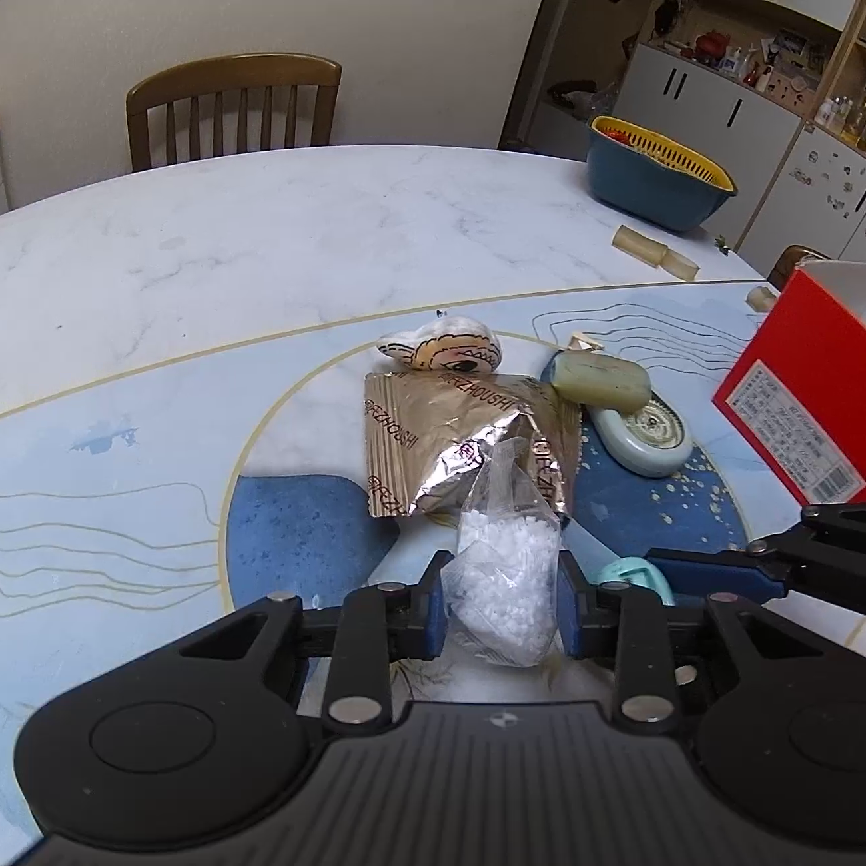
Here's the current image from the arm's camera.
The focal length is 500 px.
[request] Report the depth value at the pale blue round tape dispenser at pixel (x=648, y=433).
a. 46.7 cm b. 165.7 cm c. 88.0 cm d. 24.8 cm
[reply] d
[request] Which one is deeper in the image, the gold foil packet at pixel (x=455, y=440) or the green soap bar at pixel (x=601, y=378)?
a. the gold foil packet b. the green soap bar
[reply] b
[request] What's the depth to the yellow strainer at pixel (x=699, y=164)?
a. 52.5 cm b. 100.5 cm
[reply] a
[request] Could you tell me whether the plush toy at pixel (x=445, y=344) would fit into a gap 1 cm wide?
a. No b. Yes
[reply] a
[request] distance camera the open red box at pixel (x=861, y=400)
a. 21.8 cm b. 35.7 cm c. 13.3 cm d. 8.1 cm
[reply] a
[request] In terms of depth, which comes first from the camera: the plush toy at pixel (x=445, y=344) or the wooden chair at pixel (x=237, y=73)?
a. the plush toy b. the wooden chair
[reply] a
